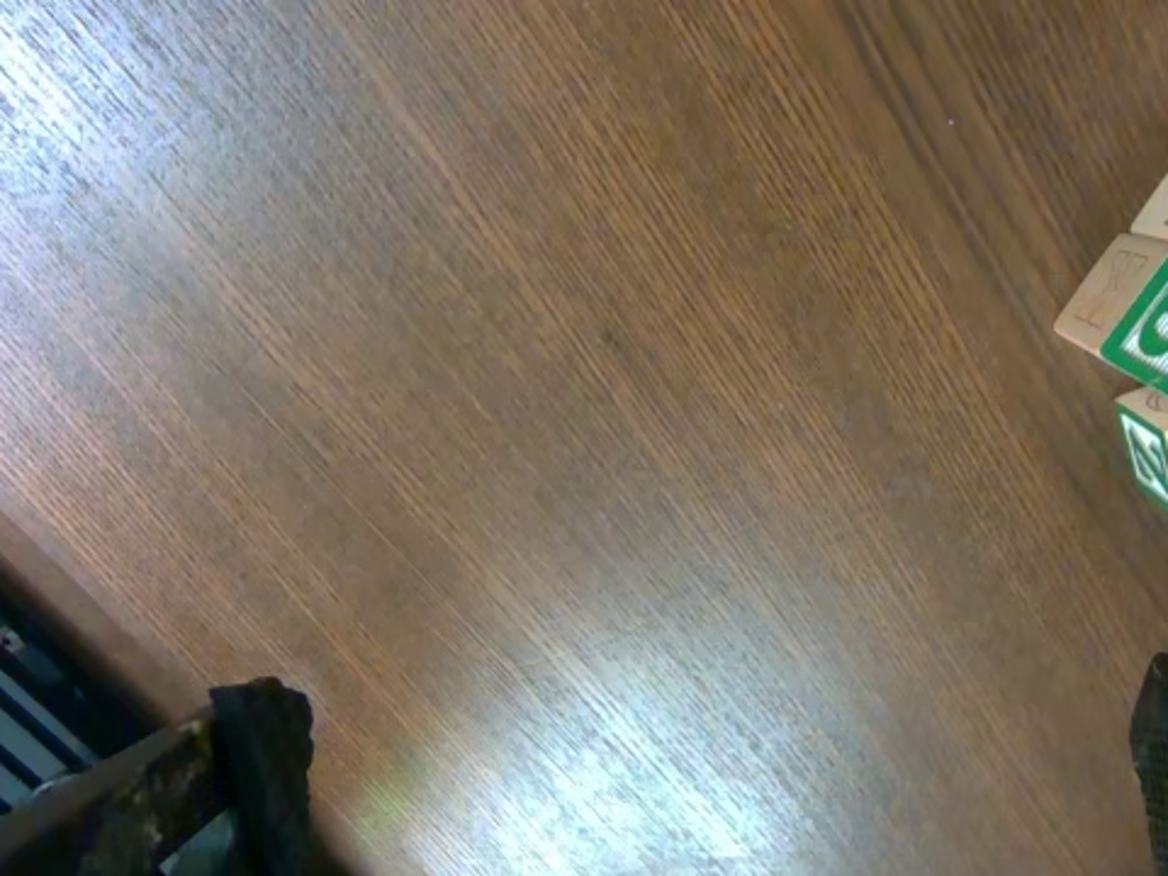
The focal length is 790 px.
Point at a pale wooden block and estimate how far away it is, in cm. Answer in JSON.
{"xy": [1130, 259], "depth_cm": 19.9}
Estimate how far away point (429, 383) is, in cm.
23.7
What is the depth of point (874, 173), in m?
0.21
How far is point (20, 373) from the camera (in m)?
0.24
